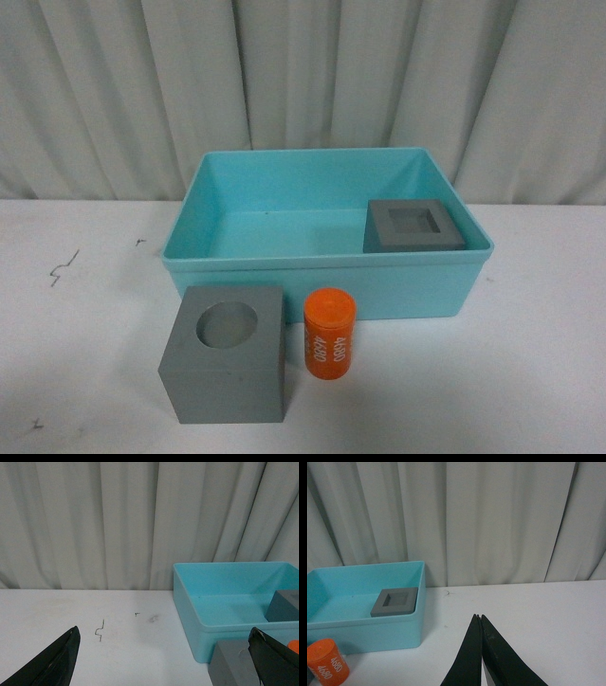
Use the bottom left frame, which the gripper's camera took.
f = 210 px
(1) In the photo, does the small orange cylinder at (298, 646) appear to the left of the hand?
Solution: no
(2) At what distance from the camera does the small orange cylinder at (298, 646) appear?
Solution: The small orange cylinder at (298, 646) sits about 32.5 centimetres away.
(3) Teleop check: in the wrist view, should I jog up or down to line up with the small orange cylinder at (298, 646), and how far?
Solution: Shift 17.7 centimetres down to line up.
